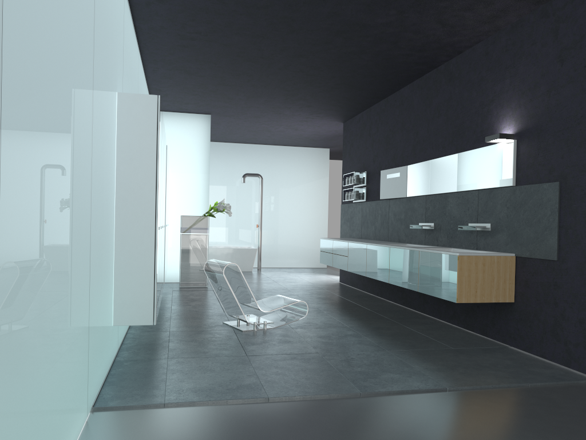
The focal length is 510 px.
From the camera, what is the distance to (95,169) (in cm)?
366

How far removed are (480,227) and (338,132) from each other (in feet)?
24.5

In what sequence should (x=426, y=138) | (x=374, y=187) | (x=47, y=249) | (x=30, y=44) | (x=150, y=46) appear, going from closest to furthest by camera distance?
(x=30, y=44), (x=47, y=249), (x=150, y=46), (x=426, y=138), (x=374, y=187)

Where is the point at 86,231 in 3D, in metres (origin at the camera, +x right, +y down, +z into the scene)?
(-1.36, 0.00, 3.34)

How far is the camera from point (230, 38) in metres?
6.66

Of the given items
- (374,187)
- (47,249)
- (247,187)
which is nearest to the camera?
(47,249)

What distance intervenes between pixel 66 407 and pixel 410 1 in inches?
198

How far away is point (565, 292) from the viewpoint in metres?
5.07

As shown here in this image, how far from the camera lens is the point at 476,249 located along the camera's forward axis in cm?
657

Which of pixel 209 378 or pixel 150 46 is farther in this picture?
pixel 150 46

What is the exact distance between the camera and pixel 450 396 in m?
4.16

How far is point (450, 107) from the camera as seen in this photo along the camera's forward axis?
24.0ft

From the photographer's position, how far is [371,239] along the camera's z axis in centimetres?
1015

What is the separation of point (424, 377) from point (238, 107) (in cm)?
761

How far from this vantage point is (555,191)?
17.1ft

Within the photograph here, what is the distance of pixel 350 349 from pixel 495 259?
6.35 feet

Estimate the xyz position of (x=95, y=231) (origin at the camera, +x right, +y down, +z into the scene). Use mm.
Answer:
(-1445, 1, 3719)

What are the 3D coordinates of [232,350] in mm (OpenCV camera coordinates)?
(-644, 1276, 5408)

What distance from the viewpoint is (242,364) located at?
491cm

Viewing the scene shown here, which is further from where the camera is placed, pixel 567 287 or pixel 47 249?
pixel 567 287

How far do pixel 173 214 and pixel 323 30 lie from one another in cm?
614

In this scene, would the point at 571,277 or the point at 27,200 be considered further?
the point at 571,277

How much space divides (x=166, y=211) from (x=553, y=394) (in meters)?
6.49
